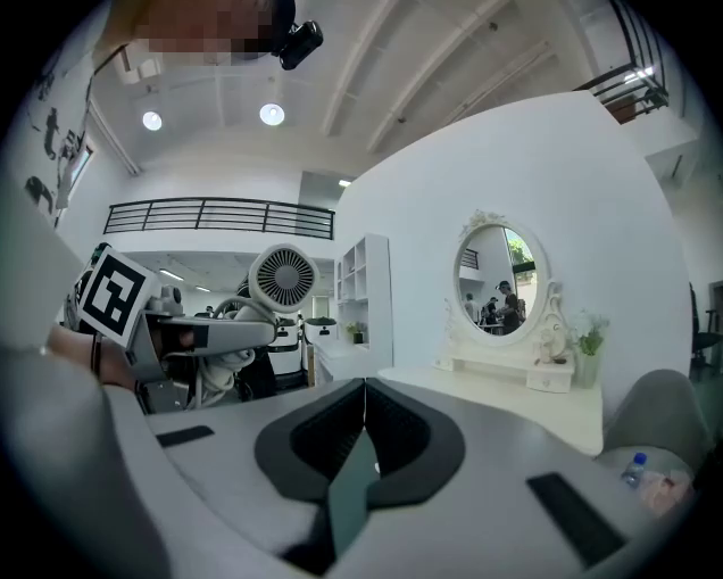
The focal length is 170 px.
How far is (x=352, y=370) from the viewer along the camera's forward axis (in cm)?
143.5

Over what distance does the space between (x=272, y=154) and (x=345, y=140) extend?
2131mm

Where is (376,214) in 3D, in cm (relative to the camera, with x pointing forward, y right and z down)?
(199.7, 18.7, -92.0)

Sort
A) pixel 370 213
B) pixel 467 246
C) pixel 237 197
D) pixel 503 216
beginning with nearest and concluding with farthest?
pixel 503 216 < pixel 467 246 < pixel 370 213 < pixel 237 197

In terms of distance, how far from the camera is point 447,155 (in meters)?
1.012

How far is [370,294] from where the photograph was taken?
5.211ft

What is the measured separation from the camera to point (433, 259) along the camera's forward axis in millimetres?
1163

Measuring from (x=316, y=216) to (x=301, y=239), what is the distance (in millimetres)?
740

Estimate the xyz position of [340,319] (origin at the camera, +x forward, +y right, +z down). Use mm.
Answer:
(2330, -290, 408)

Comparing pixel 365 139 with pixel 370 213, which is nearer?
pixel 370 213

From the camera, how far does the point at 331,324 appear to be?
2.767 metres

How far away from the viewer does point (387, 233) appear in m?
1.771

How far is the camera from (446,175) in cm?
103.8

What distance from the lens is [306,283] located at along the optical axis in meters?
0.176

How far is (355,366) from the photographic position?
1448mm

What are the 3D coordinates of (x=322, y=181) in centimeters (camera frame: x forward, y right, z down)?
(433.6, -111.3, -305.9)

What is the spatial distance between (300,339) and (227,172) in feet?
14.936

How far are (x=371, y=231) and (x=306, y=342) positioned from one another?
202.1 centimetres

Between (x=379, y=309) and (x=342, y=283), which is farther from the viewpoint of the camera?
(x=342, y=283)

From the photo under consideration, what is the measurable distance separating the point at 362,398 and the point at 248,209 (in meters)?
4.553

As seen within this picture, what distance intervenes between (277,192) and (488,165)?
440.0 centimetres

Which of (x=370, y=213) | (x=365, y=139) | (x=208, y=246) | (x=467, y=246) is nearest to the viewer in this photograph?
(x=467, y=246)

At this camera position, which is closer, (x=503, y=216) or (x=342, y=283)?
(x=503, y=216)
